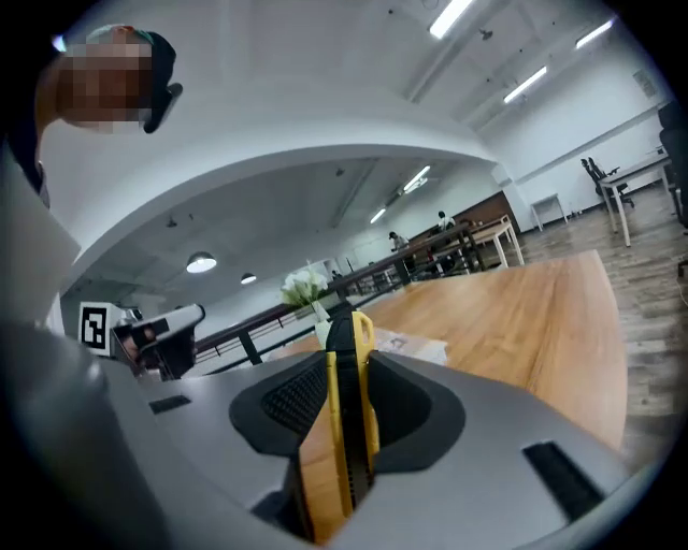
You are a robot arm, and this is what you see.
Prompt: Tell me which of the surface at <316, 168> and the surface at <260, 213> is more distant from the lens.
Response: surface at <260, 213>

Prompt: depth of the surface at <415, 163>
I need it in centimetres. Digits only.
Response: 442

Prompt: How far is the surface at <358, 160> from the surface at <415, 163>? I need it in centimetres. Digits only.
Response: 218

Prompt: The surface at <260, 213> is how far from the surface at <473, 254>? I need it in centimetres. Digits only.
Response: 483

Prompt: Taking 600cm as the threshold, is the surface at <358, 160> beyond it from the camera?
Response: no

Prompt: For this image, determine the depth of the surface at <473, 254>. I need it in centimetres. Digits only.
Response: 181

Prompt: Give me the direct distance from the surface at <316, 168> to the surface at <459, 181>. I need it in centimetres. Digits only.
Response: 466

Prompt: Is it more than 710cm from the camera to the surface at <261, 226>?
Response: no

